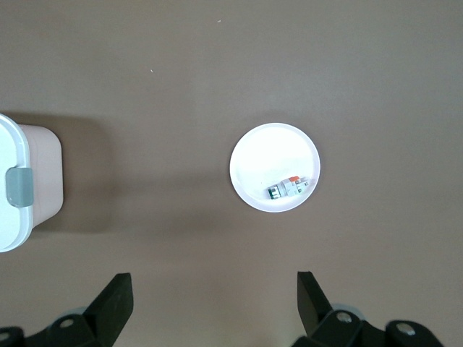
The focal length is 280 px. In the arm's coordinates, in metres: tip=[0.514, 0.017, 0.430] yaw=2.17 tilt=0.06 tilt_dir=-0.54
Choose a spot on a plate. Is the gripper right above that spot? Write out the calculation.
Plate: at (275, 152)
Where the gripper would land: (237, 174)
Offset right in the image ≈ 0.081 m
Offset up in the image ≈ 0.045 m
Image right, in the arm's axes = (cos(yaw), sin(yaw)) = (cos(2.17), sin(2.17)) = (-0.564, 0.826)
Image up, in the arm's axes = (-sin(yaw), cos(yaw)) = (-0.826, -0.564)
Move = offset right × image right + offset up × image up = 0.081 × (-0.564, 0.826) + 0.045 × (-0.826, -0.564) = (-0.083, 0.042) m
Goal = tip + move = (0.514, 0.017) + (-0.083, 0.042) = (0.431, 0.059) m
Distance to move = √((-0.083)² + 0.042²) = 0.093 m
Lined up (within 0.02 m)? 0.093 ≥ 0.02, so no
